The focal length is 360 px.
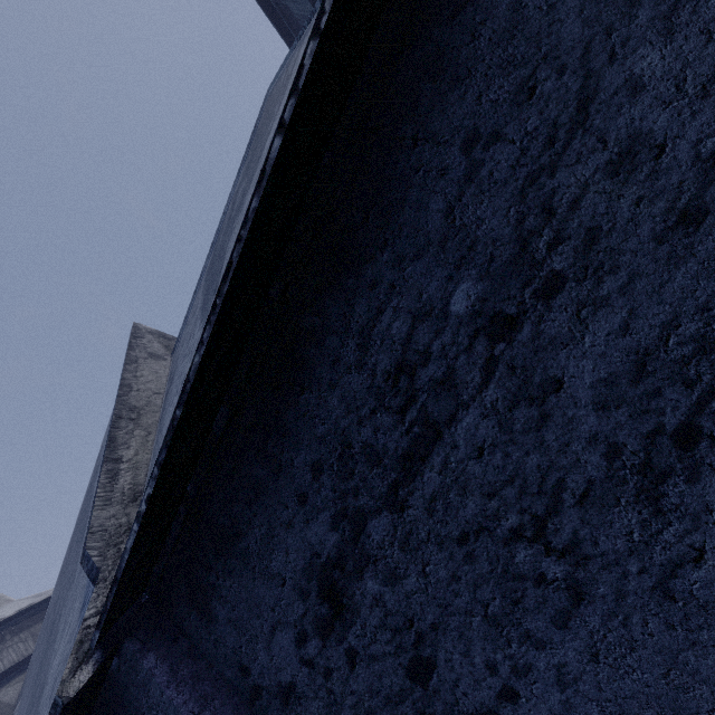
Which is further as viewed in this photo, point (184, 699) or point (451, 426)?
point (184, 699)

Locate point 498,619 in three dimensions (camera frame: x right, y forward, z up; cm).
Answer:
(83, 211, -154)

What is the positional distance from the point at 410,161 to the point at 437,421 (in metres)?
1.64

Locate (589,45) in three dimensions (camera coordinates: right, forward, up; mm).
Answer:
(1207, 1861, 1626)

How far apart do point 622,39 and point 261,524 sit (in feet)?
12.1

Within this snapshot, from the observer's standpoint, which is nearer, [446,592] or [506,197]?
[506,197]

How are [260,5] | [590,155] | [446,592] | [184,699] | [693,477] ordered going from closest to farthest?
[693,477]
[590,155]
[446,592]
[184,699]
[260,5]

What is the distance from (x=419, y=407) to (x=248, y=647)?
7.98ft

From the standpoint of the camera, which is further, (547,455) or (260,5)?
(260,5)

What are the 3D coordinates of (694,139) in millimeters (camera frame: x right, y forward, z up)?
(1608, 1707, 1043)

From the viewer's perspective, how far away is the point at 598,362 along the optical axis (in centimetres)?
188

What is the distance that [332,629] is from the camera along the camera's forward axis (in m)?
2.55

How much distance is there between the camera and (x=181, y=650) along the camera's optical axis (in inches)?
119

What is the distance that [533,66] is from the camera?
6.44 ft

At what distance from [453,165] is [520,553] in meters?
2.30

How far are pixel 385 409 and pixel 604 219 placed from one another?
160cm

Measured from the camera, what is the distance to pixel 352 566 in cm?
247

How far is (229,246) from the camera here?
4414mm

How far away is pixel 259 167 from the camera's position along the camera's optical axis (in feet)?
13.7

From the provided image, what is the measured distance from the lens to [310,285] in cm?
255

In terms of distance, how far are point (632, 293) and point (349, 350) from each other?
1.61 meters

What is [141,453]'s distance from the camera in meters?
4.95

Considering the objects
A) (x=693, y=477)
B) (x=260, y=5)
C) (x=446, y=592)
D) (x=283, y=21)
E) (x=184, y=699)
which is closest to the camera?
(x=693, y=477)
